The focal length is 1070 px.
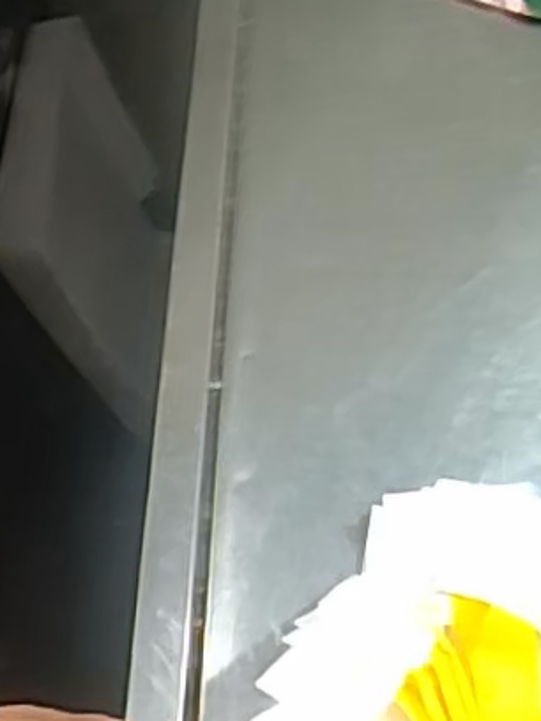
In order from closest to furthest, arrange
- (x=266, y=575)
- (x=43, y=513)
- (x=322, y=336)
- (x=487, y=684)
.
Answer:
(x=487, y=684) < (x=266, y=575) < (x=322, y=336) < (x=43, y=513)

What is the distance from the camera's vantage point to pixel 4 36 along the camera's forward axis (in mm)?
1080

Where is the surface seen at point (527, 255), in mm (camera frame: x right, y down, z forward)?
(119, -49, 488)

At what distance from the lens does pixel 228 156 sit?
51.8 cm

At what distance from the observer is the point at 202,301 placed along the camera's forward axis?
471 mm

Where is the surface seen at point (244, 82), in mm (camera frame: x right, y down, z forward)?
(-13, -142, 542)

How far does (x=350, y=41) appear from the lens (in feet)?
1.835

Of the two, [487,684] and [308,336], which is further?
[308,336]

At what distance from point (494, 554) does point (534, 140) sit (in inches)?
8.55

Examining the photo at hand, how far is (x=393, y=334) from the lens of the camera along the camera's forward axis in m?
0.471

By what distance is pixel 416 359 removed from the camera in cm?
46.4

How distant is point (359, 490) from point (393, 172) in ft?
0.544

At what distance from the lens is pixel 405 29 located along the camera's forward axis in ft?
1.835

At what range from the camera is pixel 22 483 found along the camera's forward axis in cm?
91.1

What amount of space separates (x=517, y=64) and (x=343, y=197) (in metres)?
0.124

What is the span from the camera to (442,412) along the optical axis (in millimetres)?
450

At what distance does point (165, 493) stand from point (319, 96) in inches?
9.08

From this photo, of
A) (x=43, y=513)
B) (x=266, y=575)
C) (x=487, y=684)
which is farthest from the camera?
(x=43, y=513)

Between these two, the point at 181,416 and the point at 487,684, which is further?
the point at 181,416

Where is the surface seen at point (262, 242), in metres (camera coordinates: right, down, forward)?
(-0.003, -0.055, 0.495)

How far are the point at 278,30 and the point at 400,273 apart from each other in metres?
0.166

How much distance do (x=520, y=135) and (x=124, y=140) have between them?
0.766 m
